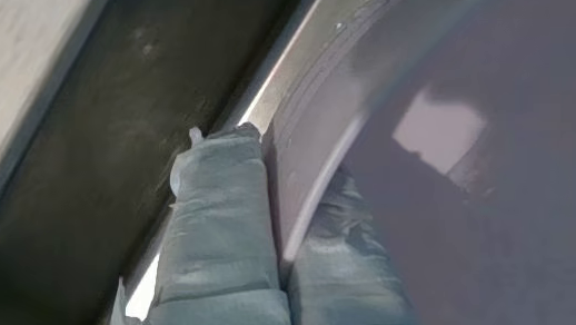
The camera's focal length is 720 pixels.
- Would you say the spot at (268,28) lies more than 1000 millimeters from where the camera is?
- No.
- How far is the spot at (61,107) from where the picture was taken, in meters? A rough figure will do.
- Maybe 0.27 meters.
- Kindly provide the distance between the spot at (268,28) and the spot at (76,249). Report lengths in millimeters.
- Around 183 millimeters, point to point.
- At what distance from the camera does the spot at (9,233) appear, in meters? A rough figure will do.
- Approximately 0.29 meters.
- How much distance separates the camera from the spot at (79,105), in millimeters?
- Maybe 288 millimeters.
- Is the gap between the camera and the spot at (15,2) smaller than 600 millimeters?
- Yes.
